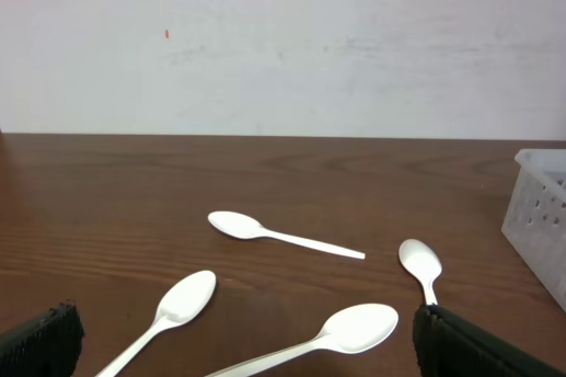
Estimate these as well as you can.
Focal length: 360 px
Compute the distance along the gripper's forward axis from the finger tips to the white plastic spoon near (361, 324). Use m. Round it. Leave out the unit.
Answer: 0.13
I'm trying to aim at the white plastic spoon near (361, 324) — tell me the sideways and up/down shift. Use m. Round it. Leave out the unit. Use signs: + is right and up.
Answer: 0.09, -0.14
How far does the white basket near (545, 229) sit from the gripper fingertips, in m? Round it. Leave out the unit.
Answer: 0.33
